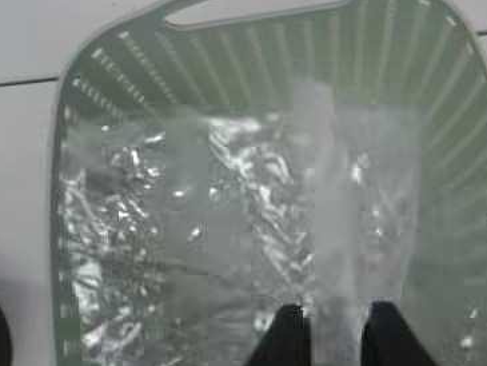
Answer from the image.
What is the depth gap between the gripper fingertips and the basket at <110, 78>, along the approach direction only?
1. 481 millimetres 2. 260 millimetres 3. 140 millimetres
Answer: 3
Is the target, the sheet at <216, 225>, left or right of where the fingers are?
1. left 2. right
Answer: 1
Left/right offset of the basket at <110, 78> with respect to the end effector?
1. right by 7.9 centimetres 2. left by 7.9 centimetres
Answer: 2
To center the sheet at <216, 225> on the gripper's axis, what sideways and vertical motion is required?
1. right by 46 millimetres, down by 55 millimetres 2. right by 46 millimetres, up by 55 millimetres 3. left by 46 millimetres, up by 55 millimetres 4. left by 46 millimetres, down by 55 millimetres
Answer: 4
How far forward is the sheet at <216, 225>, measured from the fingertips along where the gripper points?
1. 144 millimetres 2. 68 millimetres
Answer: 1
